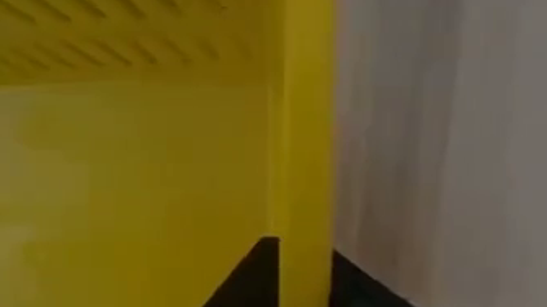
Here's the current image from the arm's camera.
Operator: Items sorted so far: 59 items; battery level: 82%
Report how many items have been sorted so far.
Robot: So far, 59 items have been sorted.
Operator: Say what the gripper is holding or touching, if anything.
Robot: the edge of a yellow plastic container
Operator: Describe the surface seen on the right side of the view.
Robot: a pale greyish, wood-like surface
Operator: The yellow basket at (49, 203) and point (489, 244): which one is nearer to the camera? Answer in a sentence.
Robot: It's the yellow basket at (49, 203).
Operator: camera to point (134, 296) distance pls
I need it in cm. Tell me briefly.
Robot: 14.9 centimetres, roughly.
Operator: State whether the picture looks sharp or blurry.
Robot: blurry
